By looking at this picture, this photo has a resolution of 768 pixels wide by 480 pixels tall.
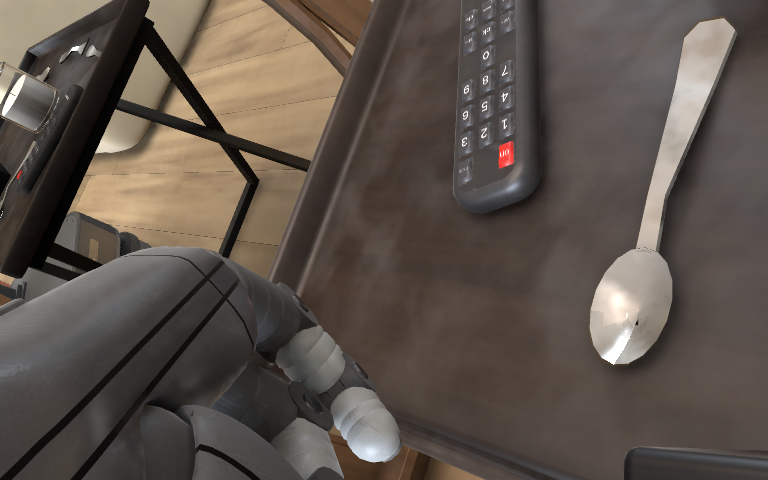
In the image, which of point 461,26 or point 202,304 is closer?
point 202,304

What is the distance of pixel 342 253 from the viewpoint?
1.354 ft

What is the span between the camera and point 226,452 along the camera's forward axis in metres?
0.076

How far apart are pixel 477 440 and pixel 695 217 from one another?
0.126 m

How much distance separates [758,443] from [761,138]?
111 mm

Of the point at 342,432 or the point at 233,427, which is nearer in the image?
the point at 233,427

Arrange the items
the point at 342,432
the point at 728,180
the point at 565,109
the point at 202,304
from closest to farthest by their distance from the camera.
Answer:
the point at 202,304 → the point at 342,432 → the point at 728,180 → the point at 565,109

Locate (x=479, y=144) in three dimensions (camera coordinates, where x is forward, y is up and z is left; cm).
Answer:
(33.7, 4.6, -4.6)

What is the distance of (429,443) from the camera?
0.928 feet

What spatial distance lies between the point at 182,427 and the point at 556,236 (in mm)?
250

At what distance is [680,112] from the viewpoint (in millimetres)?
278

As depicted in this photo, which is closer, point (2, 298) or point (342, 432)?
point (342, 432)

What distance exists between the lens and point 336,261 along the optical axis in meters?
0.414

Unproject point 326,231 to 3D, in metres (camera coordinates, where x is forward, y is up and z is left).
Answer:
(0.433, 0.005, 0.036)

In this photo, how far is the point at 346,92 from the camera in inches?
17.45

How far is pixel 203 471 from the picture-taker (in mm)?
73

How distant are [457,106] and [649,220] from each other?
13.2cm

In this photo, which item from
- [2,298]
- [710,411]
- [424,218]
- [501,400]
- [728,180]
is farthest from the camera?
[2,298]

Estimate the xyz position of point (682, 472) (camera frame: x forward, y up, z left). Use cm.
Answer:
(8.2, -2.8, -3.5)

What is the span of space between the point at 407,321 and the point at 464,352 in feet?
0.142

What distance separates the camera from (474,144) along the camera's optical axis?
0.342m

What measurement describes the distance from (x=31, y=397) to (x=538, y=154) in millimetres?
285

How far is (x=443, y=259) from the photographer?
35.1 centimetres
